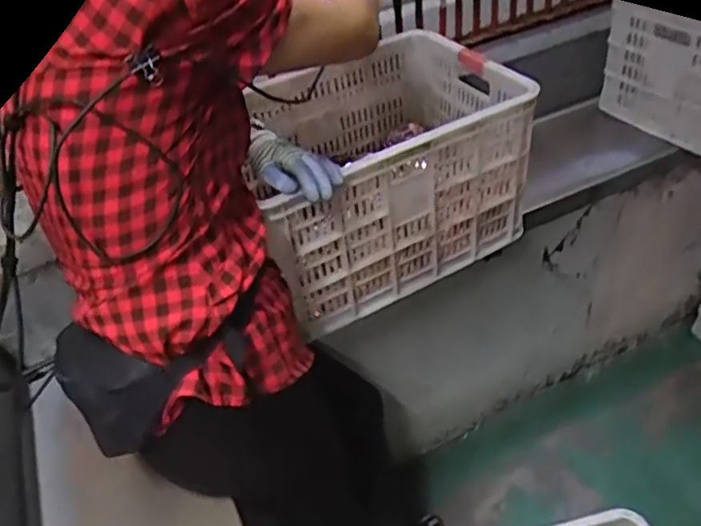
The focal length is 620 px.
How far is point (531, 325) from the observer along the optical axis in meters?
1.30

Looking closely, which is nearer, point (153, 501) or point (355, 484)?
point (153, 501)

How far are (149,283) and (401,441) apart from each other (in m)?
0.81

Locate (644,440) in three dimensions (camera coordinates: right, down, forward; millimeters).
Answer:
(638, 386, 1347)

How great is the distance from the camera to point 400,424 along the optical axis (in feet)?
4.30

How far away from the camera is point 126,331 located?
0.69 m

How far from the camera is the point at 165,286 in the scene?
0.69m

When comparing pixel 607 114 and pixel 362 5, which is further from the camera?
pixel 607 114

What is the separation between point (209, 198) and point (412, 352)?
0.61 m

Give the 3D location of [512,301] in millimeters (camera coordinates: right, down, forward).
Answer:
(320, 76, 1225)

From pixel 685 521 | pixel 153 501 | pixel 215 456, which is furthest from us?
pixel 685 521

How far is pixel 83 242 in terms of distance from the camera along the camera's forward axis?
670 millimetres

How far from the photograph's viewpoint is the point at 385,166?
2.891ft

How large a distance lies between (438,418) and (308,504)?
44.6 cm

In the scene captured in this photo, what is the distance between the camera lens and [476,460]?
4.498 feet

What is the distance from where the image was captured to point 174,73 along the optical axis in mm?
652

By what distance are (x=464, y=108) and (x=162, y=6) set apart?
0.61 meters

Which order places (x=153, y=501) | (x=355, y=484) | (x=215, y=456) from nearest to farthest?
(x=153, y=501)
(x=215, y=456)
(x=355, y=484)

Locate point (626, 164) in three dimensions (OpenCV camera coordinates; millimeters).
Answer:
(456, -163, 1028)

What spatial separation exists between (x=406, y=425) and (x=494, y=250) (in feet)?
1.55

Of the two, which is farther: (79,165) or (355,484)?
(355,484)

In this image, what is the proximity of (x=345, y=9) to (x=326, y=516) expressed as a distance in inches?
30.27

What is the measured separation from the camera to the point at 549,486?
132.8cm
